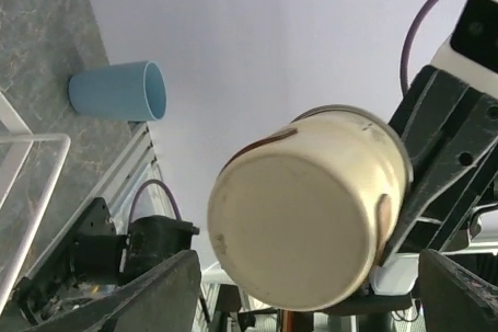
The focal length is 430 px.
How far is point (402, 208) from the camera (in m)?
0.220
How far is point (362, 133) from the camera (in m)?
0.193
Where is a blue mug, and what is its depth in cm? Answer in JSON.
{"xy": [123, 92], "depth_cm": 52.9}
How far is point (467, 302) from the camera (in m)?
0.099
